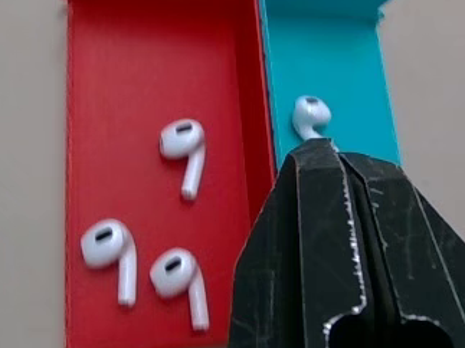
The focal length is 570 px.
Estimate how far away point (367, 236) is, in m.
0.068
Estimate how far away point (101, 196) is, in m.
0.215
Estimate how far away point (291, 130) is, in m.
0.254
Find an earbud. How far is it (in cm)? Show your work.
Pixel: (176, 273)
Edges: (164, 253), (203, 330)
Size in the image = √((203 − 164)² + (330 − 253)²) = 86 px
Physical size ≈ 3.1 cm
Depth = focal length × physical size ÷ size in the image = 570 × 3.1 ÷ 86 = 20.5 cm
